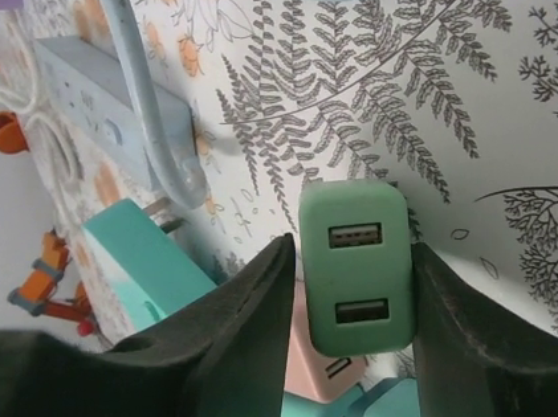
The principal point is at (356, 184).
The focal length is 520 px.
### Report the 3D vector pointing from the gripper's fingertips to the green plug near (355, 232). Axes: x right, y down, z forward. Units: metres.
0.002, -0.007, -0.021

### Give me the position of the socket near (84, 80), taking the gripper's closed fingertip point as the reference, in metres along the camera axes (x right, y down, z forward).
-0.147, -0.076, 0.133

